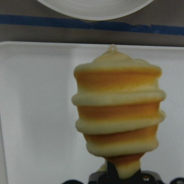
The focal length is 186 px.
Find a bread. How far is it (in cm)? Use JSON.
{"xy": [118, 111], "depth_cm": 11.3}
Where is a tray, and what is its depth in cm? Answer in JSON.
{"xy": [25, 120], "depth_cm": 23.2}
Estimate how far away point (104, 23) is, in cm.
21.7
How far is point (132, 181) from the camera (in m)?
0.116
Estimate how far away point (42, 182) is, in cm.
25.5
